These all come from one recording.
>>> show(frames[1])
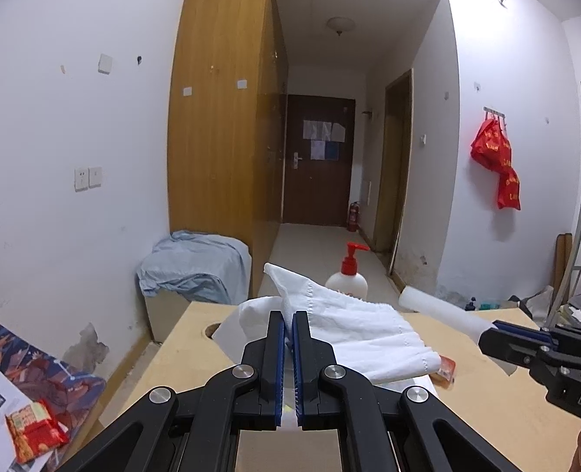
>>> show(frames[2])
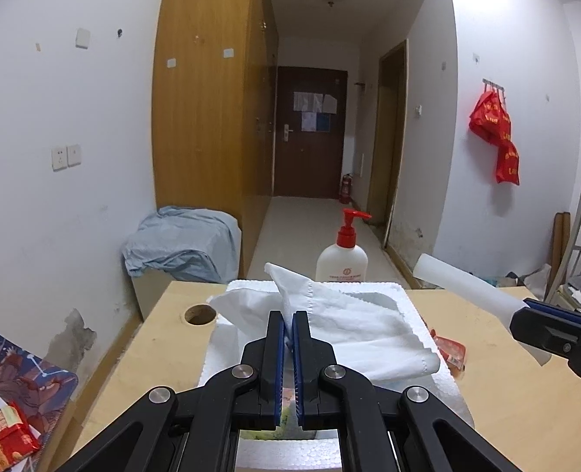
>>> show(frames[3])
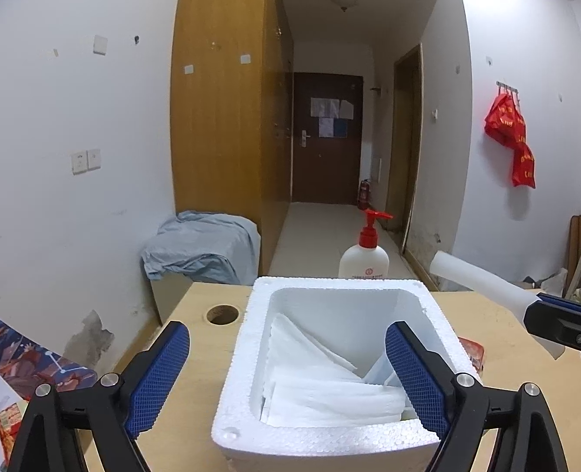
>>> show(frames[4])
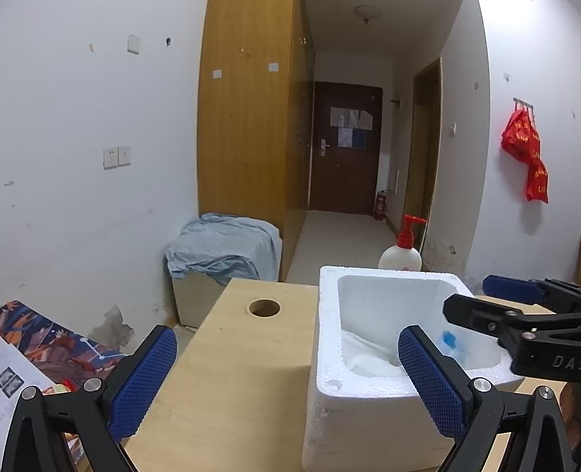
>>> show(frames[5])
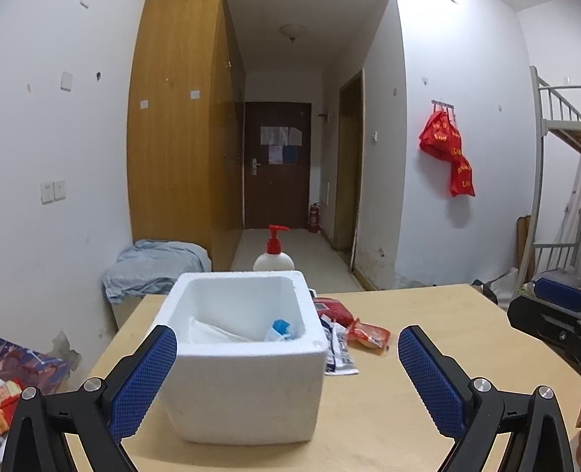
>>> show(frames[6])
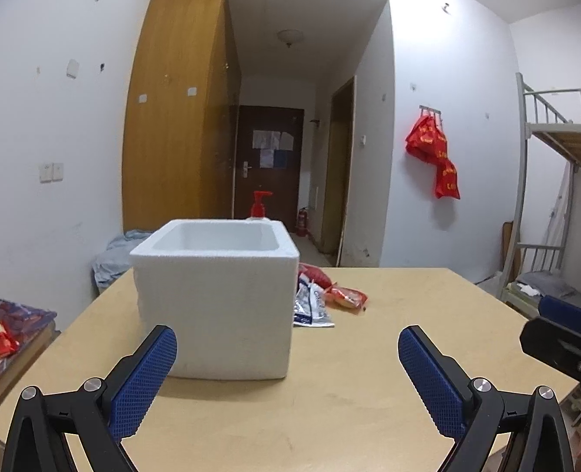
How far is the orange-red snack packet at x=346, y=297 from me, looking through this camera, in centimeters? ~48.1 centimeters
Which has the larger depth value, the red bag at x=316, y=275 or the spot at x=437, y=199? The spot at x=437, y=199
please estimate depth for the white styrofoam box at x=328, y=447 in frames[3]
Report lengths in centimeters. ~10.4 centimeters
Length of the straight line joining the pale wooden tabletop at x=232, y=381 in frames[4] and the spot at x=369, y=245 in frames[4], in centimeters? ~279.7 centimeters
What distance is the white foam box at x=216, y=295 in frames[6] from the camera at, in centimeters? ~25.3 centimeters
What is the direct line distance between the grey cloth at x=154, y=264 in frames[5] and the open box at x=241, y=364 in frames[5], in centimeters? ~139.6 centimeters
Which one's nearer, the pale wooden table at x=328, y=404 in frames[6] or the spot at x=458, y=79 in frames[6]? The pale wooden table at x=328, y=404 in frames[6]
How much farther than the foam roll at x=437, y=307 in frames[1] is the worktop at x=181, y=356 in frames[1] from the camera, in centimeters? ~25.6 centimeters
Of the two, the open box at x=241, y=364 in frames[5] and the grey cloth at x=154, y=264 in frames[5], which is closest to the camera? The open box
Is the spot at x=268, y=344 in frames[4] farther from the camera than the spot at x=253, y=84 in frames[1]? No
